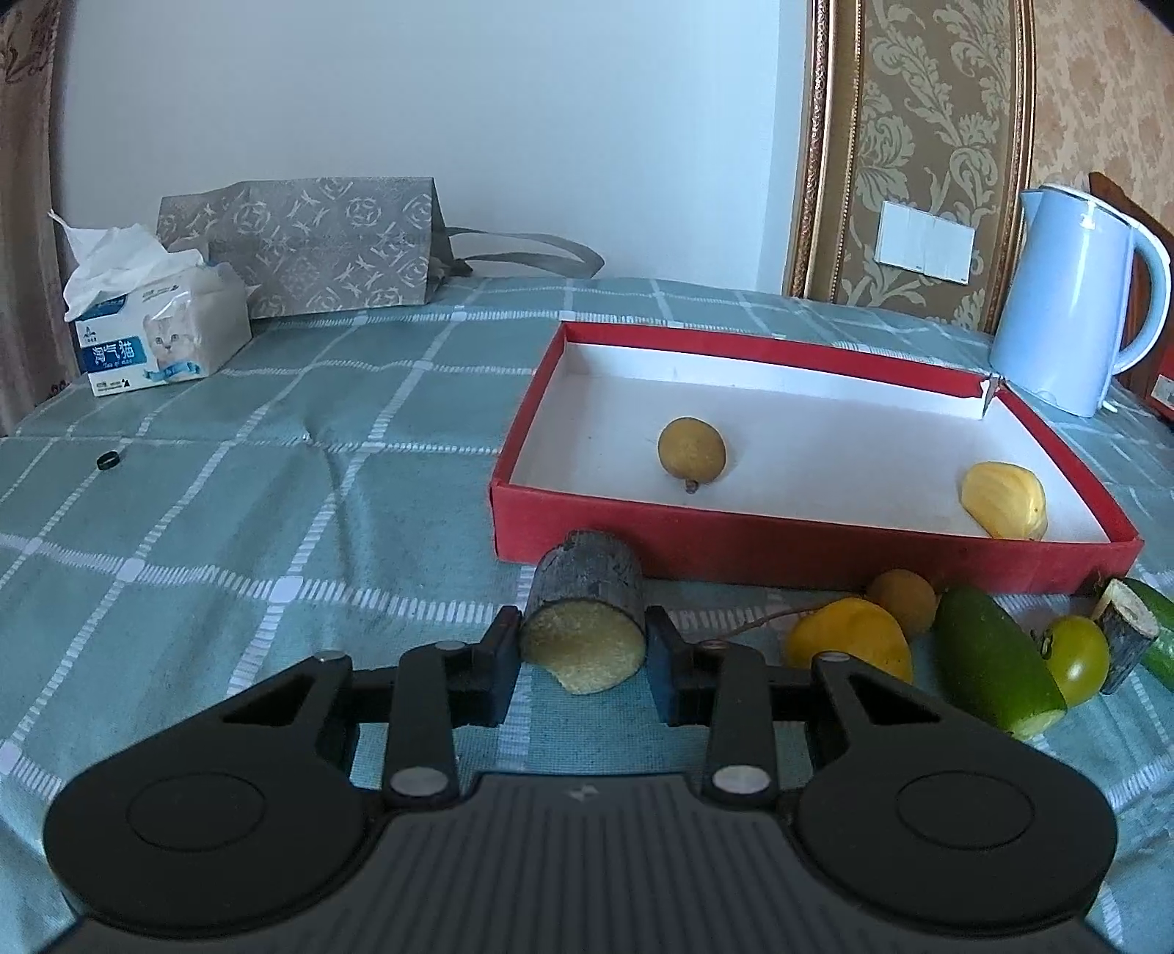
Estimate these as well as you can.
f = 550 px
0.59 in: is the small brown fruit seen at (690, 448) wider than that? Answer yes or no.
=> Yes
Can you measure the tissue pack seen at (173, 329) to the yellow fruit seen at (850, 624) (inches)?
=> A string stretched from the tissue pack seen at (173, 329) to the yellow fruit seen at (850, 624) would measure 17.4 in.
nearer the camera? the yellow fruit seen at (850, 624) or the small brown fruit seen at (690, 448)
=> Of the yellow fruit seen at (850, 624) and the small brown fruit seen at (690, 448), the one in front from the camera's view is the yellow fruit.
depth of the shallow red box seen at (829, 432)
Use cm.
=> In camera coordinates, the shallow red box seen at (829, 432) has a depth of 29.5 cm.
